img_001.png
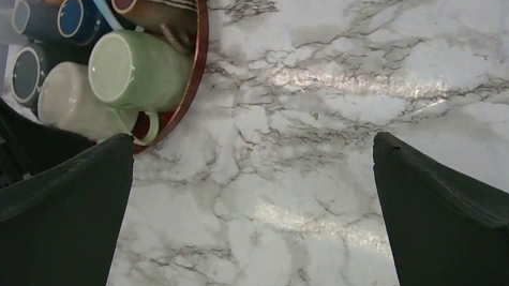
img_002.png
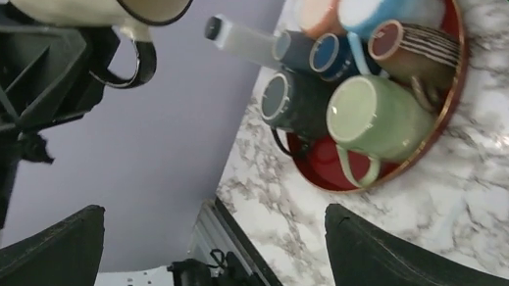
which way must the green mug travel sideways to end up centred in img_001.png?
right
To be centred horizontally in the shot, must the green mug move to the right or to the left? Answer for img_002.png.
left
